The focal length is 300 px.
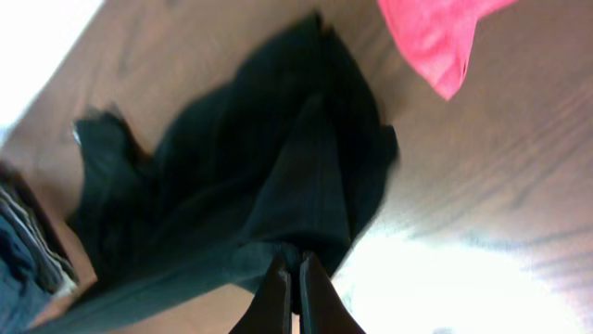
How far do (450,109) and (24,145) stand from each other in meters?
0.736

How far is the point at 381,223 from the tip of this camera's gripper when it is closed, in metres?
0.269

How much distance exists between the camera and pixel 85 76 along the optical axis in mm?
483

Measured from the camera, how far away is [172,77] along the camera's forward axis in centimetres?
41.9

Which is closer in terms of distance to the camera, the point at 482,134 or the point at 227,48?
the point at 482,134

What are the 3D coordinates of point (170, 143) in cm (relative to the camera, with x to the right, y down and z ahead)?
(-17.9, -3.3, 43.5)

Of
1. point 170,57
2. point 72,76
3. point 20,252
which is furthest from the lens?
point 20,252

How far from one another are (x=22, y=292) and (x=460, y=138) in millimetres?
759

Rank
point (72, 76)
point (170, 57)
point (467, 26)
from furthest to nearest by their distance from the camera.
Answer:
point (72, 76), point (170, 57), point (467, 26)

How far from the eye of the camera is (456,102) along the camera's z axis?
0.970 feet

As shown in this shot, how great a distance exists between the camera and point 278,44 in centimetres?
35.3

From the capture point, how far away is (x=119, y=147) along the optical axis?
474 mm

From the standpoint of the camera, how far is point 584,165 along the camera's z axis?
265mm

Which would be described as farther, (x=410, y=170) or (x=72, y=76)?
(x=72, y=76)

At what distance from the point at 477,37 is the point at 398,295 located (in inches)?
11.16

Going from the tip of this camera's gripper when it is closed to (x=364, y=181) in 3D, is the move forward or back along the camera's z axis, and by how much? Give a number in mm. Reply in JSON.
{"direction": "forward", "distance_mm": 244}

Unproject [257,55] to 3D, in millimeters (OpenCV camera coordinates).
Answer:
(-45, -135, 366)

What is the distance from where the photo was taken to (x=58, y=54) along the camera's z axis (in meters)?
0.479

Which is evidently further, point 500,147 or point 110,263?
point 110,263

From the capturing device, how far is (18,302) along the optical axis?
0.560 meters

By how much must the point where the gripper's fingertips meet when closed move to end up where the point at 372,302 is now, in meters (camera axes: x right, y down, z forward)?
(0.095, 0.130, 0.266)

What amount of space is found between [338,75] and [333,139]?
71 millimetres

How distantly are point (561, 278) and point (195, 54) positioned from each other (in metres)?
0.478

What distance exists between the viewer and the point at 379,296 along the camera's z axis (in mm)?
357

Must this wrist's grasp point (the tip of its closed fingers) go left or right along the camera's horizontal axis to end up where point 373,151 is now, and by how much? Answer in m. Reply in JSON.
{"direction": "right", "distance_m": 0.088}

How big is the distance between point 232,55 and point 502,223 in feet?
1.172

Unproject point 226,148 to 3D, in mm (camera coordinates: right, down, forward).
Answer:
(-89, -22, 399)
